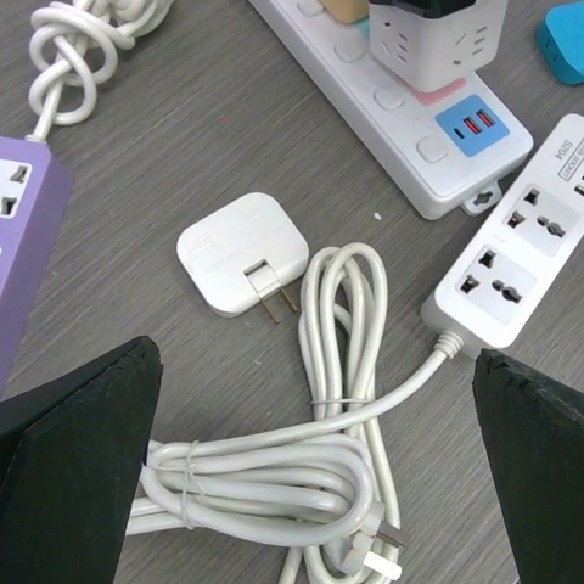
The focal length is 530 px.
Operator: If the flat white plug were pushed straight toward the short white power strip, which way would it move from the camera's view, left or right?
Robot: right
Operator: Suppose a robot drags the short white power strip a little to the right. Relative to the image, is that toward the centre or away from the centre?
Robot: away from the centre
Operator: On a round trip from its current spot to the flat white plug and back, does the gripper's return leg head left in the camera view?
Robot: no
